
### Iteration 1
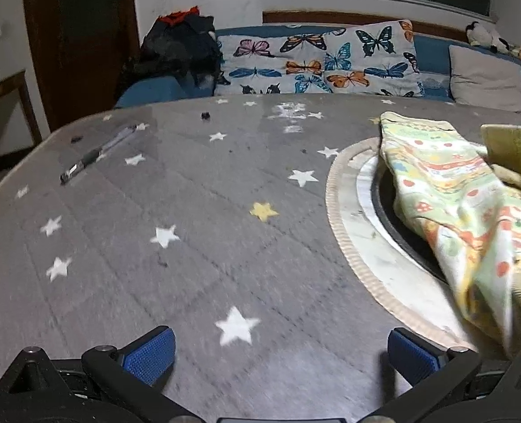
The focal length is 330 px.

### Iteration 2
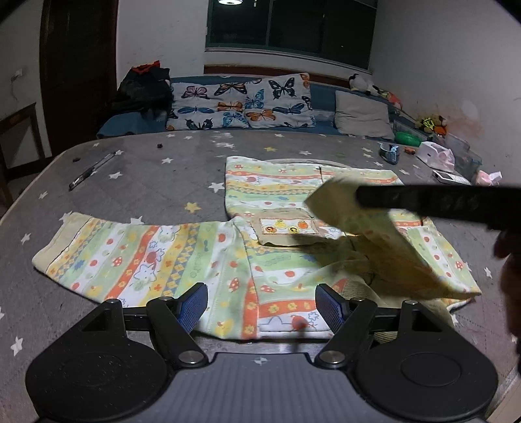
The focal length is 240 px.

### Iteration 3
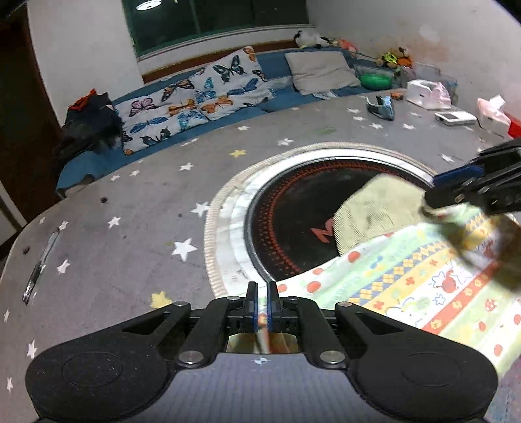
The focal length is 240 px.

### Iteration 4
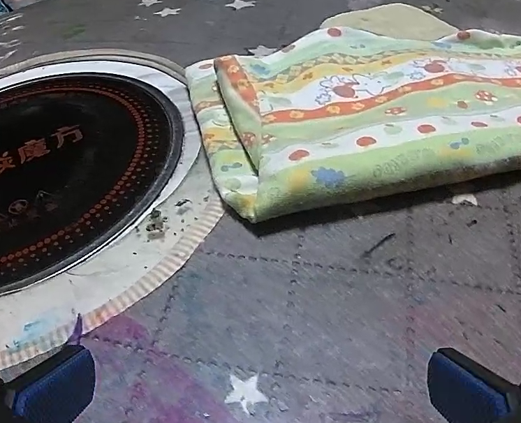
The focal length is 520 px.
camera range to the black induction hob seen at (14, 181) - 29.7 centimetres
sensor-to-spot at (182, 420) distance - 17.8 centimetres
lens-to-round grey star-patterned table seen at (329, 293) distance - 21.8 centimetres
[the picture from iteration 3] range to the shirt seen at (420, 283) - 13.9 centimetres
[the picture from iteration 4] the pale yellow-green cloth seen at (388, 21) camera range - 38.7 centimetres
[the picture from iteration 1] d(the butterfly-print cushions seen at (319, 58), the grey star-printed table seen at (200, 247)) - 172.6 centimetres
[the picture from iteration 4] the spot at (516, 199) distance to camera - 25.6 centimetres
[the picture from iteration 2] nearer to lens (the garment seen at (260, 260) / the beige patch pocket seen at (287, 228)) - the garment
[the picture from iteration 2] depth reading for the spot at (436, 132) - 158.2 centimetres
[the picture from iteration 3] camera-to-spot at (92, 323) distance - 18.2 centimetres
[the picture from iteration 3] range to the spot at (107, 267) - 23.3 centimetres
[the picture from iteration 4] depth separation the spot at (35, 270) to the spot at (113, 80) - 14.6 centimetres
